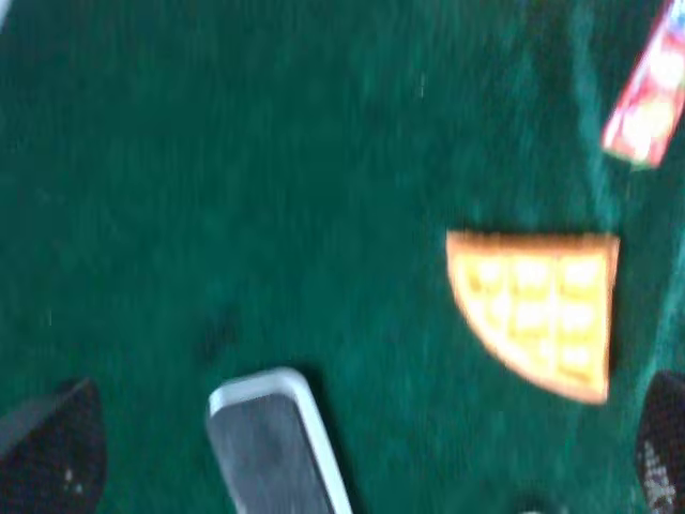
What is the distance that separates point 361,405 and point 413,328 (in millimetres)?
58

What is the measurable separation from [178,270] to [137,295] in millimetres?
32

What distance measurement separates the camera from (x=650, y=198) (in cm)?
33.7

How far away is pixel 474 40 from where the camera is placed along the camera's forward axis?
347 millimetres

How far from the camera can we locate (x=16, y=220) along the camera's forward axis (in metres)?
0.420

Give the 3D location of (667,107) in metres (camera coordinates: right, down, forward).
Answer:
(0.163, -0.073, 0.330)

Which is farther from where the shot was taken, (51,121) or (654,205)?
(51,121)

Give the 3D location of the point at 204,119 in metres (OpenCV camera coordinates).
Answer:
(-0.081, -0.079, 0.386)

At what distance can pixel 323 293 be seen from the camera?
1.265 ft

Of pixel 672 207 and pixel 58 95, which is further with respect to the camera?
pixel 58 95

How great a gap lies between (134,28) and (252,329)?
192 mm

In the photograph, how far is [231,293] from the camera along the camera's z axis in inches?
15.67

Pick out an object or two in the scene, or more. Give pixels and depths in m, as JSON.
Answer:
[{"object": "eraser", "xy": [273, 446], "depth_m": 0.371}, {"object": "waffle wedge", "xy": [535, 310], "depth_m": 0.350}]

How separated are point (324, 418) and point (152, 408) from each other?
0.373ft

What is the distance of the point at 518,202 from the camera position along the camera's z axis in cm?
35.3

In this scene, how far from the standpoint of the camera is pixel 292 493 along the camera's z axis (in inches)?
14.67

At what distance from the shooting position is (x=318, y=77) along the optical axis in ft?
1.206
